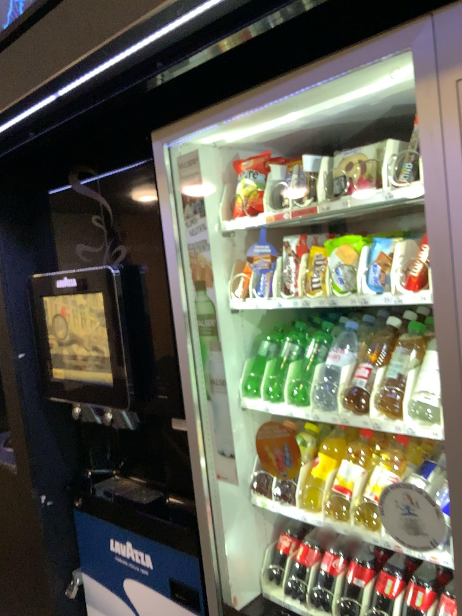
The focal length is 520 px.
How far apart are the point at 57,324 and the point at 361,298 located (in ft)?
3.38

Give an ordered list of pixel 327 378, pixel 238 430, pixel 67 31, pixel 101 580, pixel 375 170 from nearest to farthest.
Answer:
1. pixel 67 31
2. pixel 375 170
3. pixel 327 378
4. pixel 238 430
5. pixel 101 580

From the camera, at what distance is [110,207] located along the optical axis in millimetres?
1493

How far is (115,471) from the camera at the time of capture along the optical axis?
6.05 ft

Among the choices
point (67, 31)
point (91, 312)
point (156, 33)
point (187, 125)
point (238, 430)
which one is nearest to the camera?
point (156, 33)

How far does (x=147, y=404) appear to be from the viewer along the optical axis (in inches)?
58.3

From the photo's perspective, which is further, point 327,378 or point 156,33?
point 327,378

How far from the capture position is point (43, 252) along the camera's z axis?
5.77ft

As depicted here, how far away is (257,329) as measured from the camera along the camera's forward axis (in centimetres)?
148

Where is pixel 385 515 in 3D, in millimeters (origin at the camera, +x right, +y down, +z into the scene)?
(295, 407, 986)

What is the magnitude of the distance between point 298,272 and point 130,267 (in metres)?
0.49

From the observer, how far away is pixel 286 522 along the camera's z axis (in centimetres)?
147

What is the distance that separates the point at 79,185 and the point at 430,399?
1143 mm

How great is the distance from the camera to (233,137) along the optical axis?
3.96 ft

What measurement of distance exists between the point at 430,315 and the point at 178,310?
585mm

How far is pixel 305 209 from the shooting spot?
1201 mm

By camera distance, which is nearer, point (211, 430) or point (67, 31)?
point (67, 31)

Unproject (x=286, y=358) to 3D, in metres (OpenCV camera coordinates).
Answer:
(0.15, 0.15, 1.37)

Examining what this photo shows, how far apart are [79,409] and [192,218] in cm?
85

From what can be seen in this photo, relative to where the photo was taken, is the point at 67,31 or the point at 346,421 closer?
the point at 67,31

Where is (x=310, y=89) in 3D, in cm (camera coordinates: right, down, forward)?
(15, -40, 97)

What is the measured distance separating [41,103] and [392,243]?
0.81 m

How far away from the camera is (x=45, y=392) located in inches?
69.4
